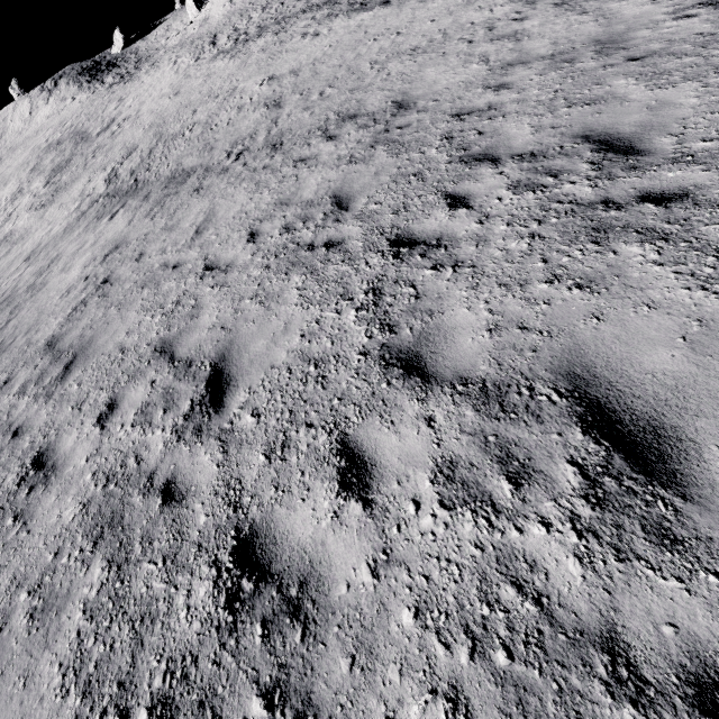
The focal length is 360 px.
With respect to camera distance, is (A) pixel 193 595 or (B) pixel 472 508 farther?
(A) pixel 193 595

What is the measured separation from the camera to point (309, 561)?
8.75 feet

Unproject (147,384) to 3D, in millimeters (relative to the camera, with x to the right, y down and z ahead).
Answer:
(-3037, 363, 5156)

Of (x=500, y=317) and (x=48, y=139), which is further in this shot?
(x=48, y=139)

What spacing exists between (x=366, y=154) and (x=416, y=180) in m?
2.24

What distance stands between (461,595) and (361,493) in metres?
0.98

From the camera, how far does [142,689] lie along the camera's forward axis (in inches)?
98.0

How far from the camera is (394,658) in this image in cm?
210

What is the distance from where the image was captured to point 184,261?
7.88 meters

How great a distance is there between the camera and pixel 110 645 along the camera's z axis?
2.79 m

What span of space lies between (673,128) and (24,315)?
14405 millimetres

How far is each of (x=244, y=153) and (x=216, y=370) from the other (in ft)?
33.1

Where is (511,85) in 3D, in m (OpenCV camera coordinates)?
(3.00, -5.39, 7.09)

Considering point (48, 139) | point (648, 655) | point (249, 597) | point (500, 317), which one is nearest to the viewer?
point (648, 655)

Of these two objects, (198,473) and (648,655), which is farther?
(198,473)

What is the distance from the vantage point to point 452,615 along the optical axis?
214cm

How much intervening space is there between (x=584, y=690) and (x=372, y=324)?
10.7 feet

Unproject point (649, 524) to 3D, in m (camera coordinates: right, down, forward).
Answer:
(1.66, 0.94, 2.06)

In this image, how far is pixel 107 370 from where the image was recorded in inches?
234

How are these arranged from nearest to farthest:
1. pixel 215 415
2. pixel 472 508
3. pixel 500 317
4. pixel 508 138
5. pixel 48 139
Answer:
pixel 472 508 < pixel 500 317 < pixel 215 415 < pixel 508 138 < pixel 48 139

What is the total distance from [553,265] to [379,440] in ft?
8.20

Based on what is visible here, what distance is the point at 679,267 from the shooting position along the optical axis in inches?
121

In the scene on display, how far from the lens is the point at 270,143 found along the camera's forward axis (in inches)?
446
